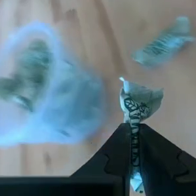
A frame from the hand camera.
How far away does the cup at <31, 84> sit from the point where this was shot? Use cm.
Answer:
Its depth is about 17.3cm.
Say the depth of the surface at <130, 65>. Use cm.
Answer:
21.5cm or so.
What depth would a depth sensor at the camera report for the surface at <87, 36>? Use cm.
Answer:
About 27.3cm.
Depth reading at the surface at <106, 164>? Use cm.
Answer:
It's about 6.5cm away.
